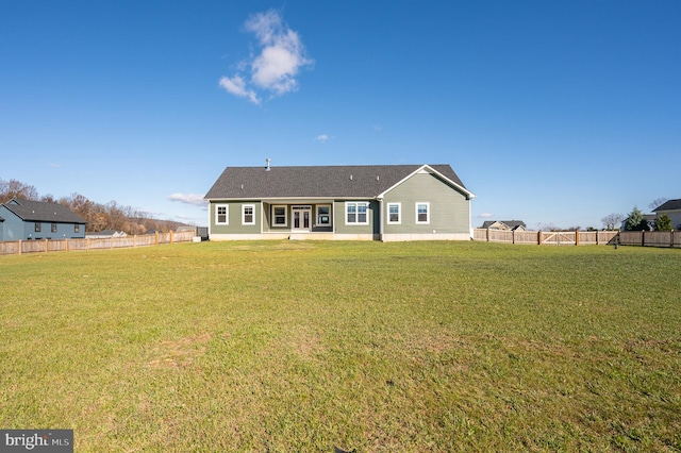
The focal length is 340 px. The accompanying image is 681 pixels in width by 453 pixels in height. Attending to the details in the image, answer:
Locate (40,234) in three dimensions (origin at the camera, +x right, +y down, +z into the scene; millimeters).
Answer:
(-42693, 1137, 47750)

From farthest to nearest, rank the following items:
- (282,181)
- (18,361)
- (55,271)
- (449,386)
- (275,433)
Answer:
1. (282,181)
2. (55,271)
3. (18,361)
4. (449,386)
5. (275,433)

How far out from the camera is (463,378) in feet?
11.4

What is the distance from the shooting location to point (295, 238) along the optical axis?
1057 inches

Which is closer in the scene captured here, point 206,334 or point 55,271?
point 206,334

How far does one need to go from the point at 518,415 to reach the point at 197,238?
96.9 feet

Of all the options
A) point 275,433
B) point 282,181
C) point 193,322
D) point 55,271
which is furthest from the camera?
point 282,181

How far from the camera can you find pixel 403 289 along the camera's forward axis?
795 cm

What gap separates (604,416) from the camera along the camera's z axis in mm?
2789

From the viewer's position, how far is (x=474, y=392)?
3174 mm

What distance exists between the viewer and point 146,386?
331 centimetres

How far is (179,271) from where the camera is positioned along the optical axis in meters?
11.4

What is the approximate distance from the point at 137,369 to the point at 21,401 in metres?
0.92

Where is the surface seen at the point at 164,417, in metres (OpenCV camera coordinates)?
(-1.47, 1.60, 2.80)

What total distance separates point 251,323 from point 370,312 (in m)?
2.05

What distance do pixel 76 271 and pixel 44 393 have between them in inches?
422

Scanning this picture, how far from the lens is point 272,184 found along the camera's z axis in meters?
28.5

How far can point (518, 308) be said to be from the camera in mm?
6105

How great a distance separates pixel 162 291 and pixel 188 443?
619 centimetres

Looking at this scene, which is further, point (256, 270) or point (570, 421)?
point (256, 270)

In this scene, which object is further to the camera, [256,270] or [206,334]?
[256,270]

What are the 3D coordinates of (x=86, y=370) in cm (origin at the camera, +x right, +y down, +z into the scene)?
(-275, 157, 364)

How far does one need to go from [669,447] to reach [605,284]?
7.38 metres
